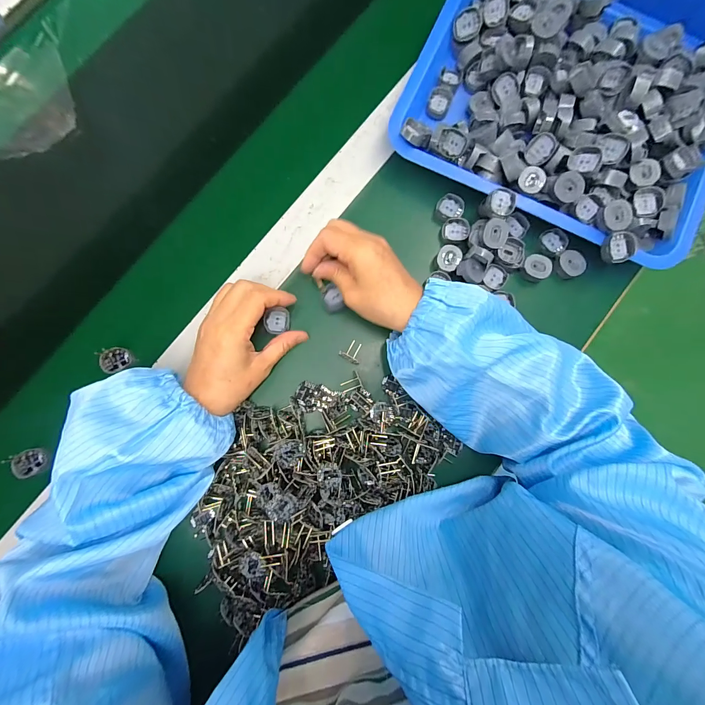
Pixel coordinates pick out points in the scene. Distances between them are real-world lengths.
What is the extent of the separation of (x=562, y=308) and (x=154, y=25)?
76.6 centimetres

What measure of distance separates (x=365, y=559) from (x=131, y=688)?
0.183m

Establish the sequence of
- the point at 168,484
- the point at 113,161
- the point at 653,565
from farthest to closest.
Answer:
the point at 113,161 > the point at 168,484 > the point at 653,565

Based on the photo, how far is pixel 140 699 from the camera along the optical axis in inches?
9.25

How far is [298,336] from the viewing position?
334mm

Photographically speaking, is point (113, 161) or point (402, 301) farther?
point (113, 161)

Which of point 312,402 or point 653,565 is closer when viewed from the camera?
point 653,565

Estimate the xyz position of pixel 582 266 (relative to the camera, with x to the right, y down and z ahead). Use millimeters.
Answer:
(244, -91, 348)

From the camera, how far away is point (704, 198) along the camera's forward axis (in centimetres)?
33.6

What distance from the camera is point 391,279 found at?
28.4cm

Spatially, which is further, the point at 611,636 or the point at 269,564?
the point at 269,564

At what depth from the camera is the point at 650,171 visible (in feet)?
1.067

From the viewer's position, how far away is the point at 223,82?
0.690m

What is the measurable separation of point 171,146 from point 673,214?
2.716 feet

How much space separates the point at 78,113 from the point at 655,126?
784mm

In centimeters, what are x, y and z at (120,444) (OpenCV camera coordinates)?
(-17.3, 6.9, 24.6)

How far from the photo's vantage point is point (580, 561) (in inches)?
7.51

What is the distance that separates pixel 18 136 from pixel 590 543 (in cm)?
81.8

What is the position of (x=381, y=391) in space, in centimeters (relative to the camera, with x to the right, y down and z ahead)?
(3.0, 4.1, 34.5)

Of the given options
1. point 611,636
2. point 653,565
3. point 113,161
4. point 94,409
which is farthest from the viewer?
point 113,161

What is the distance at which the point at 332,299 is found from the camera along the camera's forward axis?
0.339 metres

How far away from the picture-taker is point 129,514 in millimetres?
259

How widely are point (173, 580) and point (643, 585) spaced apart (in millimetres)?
364
